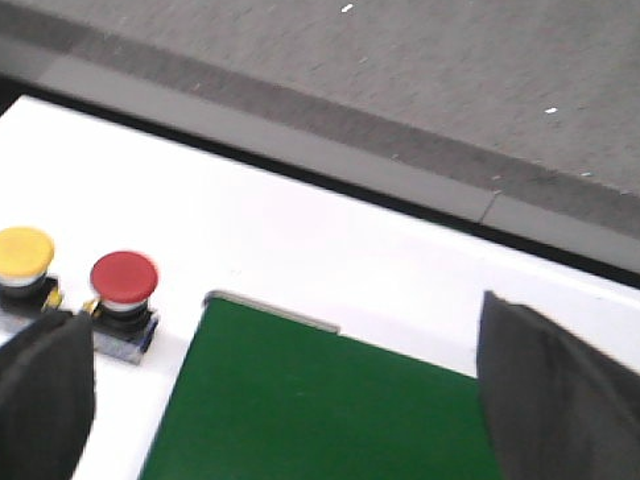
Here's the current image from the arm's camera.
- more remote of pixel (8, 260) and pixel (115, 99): pixel (115, 99)
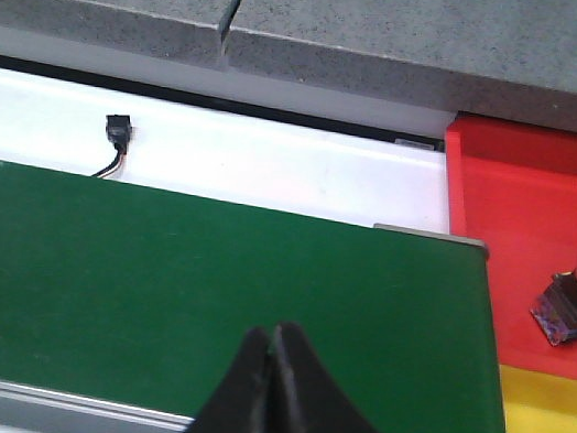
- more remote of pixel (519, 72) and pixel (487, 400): pixel (519, 72)
